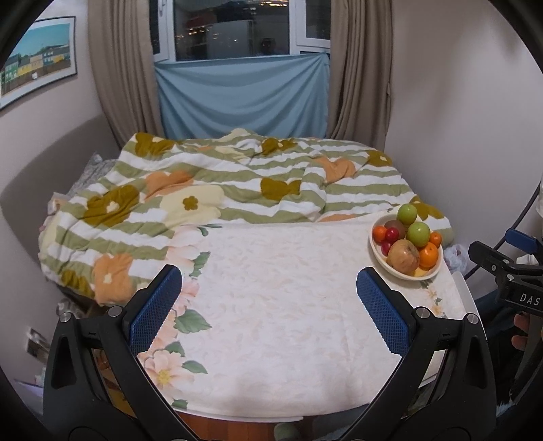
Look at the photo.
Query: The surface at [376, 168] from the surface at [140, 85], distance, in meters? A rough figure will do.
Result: Roughly 1.61m in a straight line.
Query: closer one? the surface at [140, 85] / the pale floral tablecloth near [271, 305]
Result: Should be the pale floral tablecloth near [271, 305].
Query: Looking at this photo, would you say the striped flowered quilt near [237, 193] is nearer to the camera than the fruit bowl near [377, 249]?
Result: No
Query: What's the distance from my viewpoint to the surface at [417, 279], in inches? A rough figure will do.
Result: 12in.
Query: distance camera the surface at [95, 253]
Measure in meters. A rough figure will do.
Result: The depth is 0.62m.
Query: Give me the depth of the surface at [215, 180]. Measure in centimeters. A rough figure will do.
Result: The depth is 96cm.
